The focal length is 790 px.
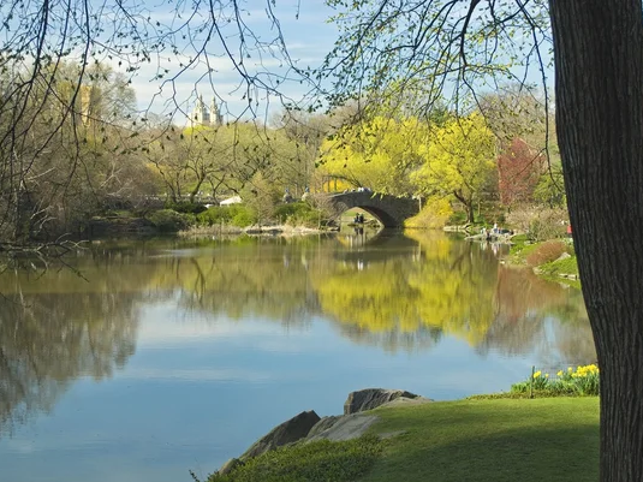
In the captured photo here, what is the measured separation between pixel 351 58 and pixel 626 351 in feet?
11.8

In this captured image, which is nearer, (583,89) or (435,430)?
(583,89)

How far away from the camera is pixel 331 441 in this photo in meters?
5.63

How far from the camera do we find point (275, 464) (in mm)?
5351

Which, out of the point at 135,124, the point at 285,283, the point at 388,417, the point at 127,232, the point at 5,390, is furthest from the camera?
the point at 127,232

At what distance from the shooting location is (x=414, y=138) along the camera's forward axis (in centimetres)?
683

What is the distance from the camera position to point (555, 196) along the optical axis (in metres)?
5.43

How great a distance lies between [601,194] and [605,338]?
53cm

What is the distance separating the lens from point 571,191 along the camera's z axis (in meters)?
2.88

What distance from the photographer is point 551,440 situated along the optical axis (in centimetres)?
501

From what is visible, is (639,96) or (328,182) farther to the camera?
(328,182)

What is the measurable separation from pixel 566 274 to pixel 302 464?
58.3 ft

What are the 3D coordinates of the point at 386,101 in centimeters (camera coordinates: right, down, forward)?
(52, -113, 638)

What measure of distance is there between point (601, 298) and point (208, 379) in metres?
8.71

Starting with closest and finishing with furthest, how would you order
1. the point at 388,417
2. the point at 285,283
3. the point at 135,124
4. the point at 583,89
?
the point at 583,89 → the point at 135,124 → the point at 388,417 → the point at 285,283

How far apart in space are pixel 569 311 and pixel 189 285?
31.5 ft

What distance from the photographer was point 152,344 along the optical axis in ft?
44.1

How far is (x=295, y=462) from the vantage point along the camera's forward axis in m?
5.21

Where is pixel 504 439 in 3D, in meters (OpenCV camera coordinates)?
(1.17, 1.27, 5.06)

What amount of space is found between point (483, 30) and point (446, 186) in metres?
35.4

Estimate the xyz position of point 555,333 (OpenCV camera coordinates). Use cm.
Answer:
(410, 162, 1383)

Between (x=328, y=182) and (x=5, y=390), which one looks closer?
(x=5, y=390)

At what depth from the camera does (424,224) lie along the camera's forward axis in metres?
47.7
